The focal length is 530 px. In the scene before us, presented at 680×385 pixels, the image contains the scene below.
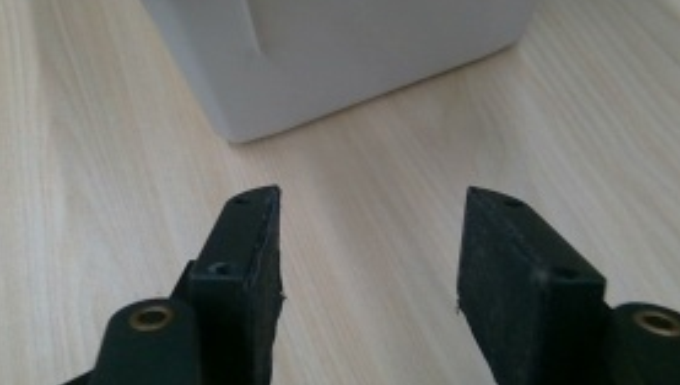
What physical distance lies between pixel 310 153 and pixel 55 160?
12.2 cm

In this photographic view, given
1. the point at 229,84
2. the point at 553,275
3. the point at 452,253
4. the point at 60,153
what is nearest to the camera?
the point at 553,275

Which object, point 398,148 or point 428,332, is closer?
point 428,332

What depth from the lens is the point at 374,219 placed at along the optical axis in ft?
0.755

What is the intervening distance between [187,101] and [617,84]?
20.4cm

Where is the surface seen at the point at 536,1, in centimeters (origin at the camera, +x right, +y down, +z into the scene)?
(8.4, -8.2, 23.0)

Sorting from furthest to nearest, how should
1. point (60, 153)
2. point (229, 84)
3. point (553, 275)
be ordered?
point (60, 153)
point (229, 84)
point (553, 275)

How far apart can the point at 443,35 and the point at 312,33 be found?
64mm

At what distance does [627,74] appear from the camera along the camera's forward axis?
0.255 metres

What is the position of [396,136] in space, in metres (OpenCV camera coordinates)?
(0.026, -0.026, 0.246)

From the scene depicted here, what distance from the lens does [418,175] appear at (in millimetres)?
238

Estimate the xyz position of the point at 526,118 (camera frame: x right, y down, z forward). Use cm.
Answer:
(8.5, -3.4, 24.7)

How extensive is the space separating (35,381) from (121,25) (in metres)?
0.179

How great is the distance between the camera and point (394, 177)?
238 mm

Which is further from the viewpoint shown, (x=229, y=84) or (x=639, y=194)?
(x=639, y=194)

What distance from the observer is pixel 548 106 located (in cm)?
25.0

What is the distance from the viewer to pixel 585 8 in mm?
272

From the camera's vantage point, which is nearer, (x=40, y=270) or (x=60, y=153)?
(x=40, y=270)

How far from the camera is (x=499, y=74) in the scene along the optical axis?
257mm

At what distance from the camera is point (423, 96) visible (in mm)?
254

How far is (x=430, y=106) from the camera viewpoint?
25.1cm

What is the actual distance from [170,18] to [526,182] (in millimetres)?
160

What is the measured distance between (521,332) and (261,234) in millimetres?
42
